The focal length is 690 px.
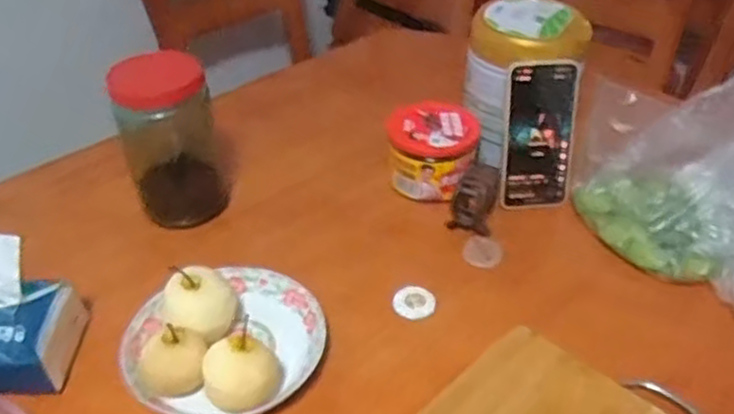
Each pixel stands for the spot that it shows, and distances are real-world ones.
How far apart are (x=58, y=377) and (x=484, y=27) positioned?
535 mm

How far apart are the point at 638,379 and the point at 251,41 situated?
1.244 metres

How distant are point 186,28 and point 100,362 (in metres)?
1.074

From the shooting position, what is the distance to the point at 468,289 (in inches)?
26.94

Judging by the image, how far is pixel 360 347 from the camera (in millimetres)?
647

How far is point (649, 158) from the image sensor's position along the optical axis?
765 mm

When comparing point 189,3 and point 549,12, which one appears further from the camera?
point 189,3

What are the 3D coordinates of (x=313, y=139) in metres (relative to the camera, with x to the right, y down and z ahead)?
(-0.070, -0.088, 0.913)

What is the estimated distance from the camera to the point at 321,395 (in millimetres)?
608

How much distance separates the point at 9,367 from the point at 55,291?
0.253ft

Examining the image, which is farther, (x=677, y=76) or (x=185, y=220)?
(x=677, y=76)

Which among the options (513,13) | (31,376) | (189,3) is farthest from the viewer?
(189,3)

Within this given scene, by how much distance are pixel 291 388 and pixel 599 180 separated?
0.414 m

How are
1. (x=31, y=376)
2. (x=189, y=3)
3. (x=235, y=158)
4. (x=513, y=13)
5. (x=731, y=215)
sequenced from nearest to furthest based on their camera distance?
(x=31, y=376) < (x=731, y=215) < (x=513, y=13) < (x=235, y=158) < (x=189, y=3)

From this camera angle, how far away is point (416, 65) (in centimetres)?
104.6

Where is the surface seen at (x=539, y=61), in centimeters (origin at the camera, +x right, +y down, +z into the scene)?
(17.9, -15.1, 72.3)

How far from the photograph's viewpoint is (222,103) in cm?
95.7

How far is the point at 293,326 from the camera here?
0.634 meters

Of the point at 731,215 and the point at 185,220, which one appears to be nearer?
the point at 731,215

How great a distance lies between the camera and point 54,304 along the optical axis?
0.606 m

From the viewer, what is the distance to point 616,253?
71.6cm

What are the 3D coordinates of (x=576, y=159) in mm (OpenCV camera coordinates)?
(236, -54, 783)

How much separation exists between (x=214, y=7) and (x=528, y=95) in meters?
1.000
